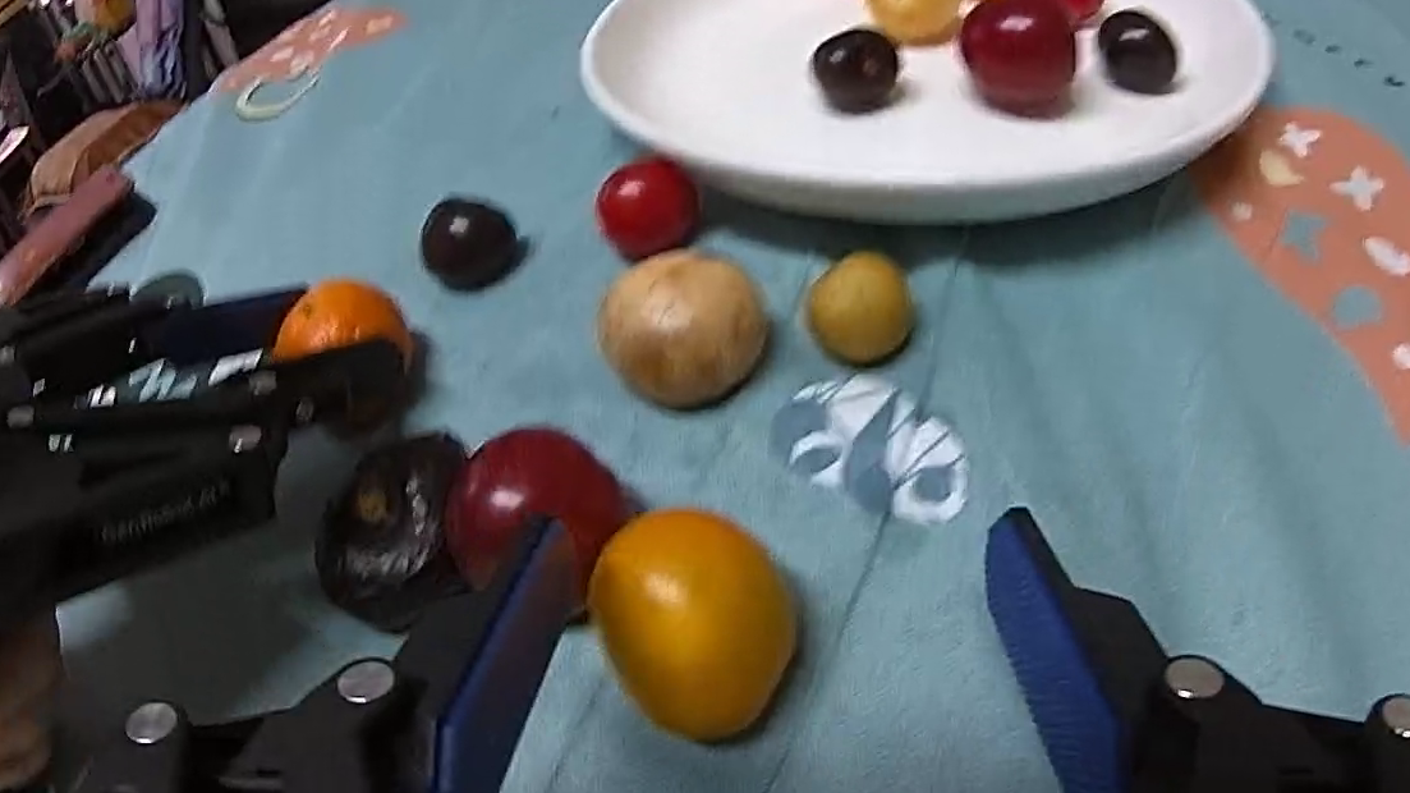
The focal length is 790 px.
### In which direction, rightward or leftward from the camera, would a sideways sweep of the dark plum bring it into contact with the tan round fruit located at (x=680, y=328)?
rightward

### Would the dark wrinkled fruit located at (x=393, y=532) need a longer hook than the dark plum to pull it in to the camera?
no

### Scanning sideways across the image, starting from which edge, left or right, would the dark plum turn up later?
right

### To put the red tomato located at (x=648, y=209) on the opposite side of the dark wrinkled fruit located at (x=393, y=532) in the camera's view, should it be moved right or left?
left

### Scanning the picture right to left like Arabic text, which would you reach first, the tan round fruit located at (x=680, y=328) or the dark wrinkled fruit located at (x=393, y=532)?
the tan round fruit

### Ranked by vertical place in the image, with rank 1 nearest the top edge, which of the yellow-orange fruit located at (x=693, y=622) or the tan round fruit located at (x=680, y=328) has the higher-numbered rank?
the yellow-orange fruit

